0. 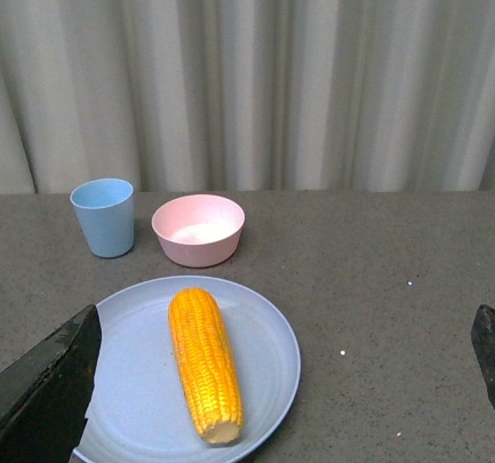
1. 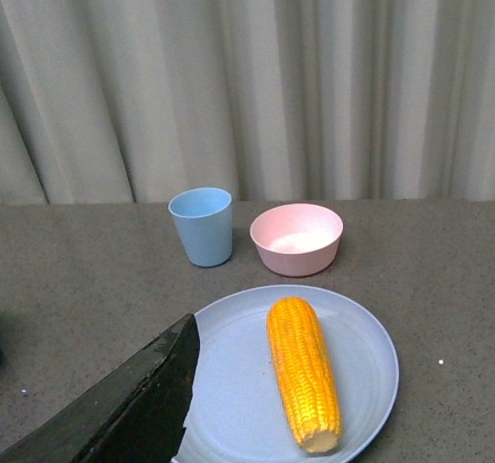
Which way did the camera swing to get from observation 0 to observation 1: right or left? Left.
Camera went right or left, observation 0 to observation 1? Left.
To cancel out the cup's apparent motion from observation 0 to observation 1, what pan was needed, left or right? Right.
